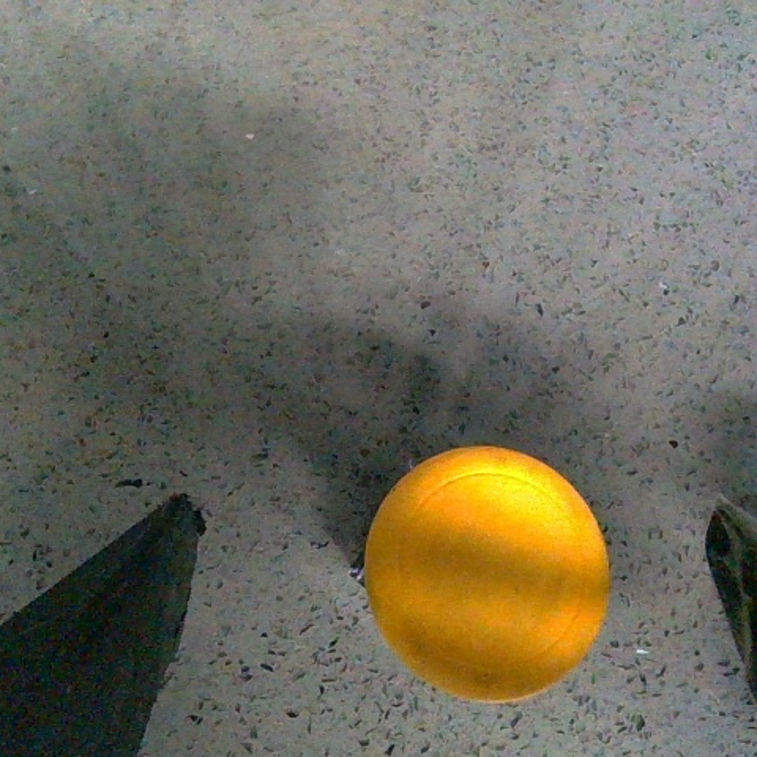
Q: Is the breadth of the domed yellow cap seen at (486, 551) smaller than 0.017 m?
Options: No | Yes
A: No
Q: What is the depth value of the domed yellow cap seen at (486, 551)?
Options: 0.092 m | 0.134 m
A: 0.092 m
